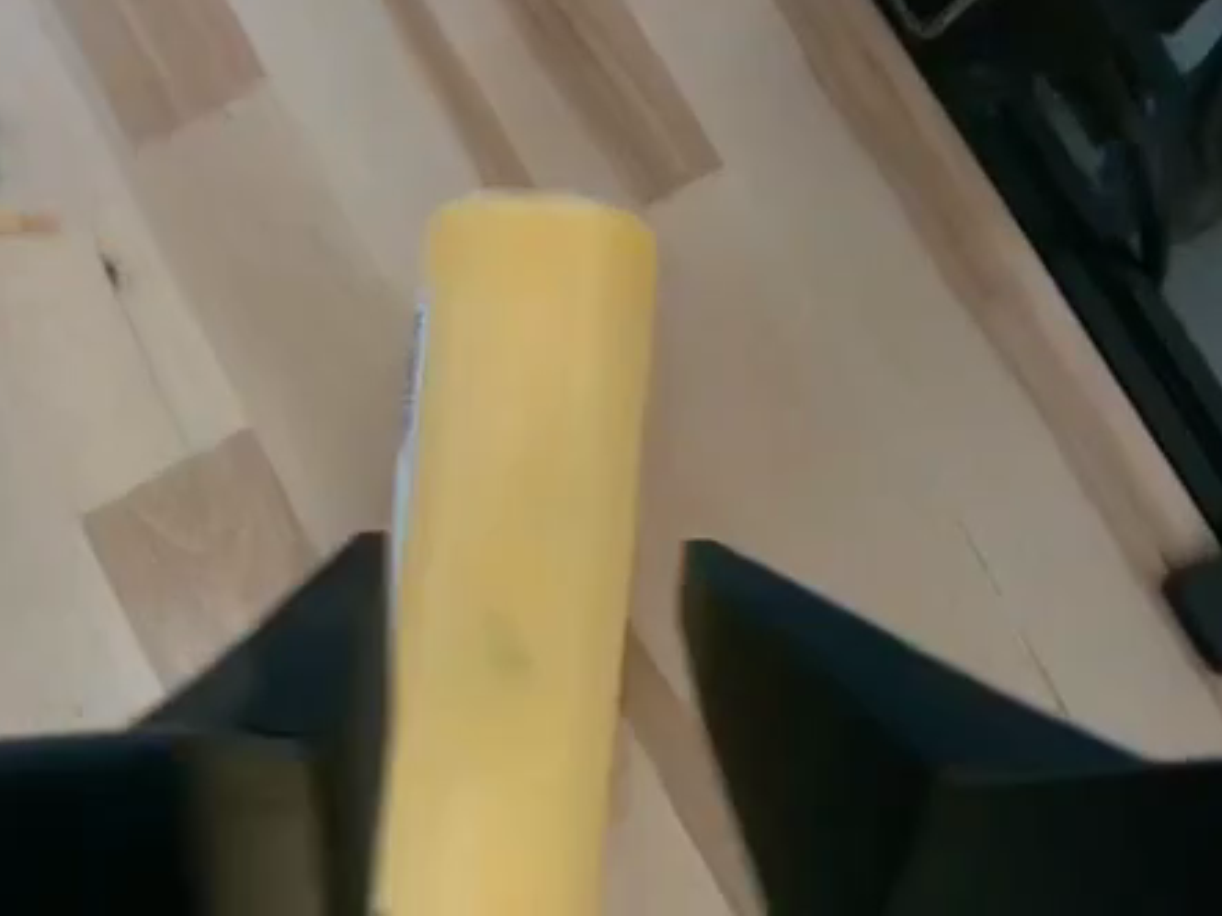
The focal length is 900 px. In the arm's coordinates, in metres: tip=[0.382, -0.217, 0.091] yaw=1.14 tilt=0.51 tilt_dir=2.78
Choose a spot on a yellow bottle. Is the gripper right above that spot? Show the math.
Yellow bottle: at (514, 514)
Where the gripper would land: (553, 579)
Gap right in the picture ≈ -0.006 m
Gap up in the picture ≈ 0.011 m
Picture right, in the arm's axes = (cos(yaw), sin(yaw)) = (cos(1.14), sin(1.14)) = (0.418, 0.909)
Picture up, in the arm's axes = (-sin(yaw), cos(yaw)) = (-0.909, 0.418)
Move = gap right × picture right + gap up × picture up = -0.006 × (0.418, 0.909) + 0.011 × (-0.909, 0.418) = (-0.013, -0.001) m
Target = tip + move = (0.382, -0.217) + (-0.013, -0.001) = (0.369, -0.218) m
Length of the move = √((-0.013)² + (-0.001)²) = 0.013 m
Lined up (within 0.02 m)? 0.013 < 0.02, so yes
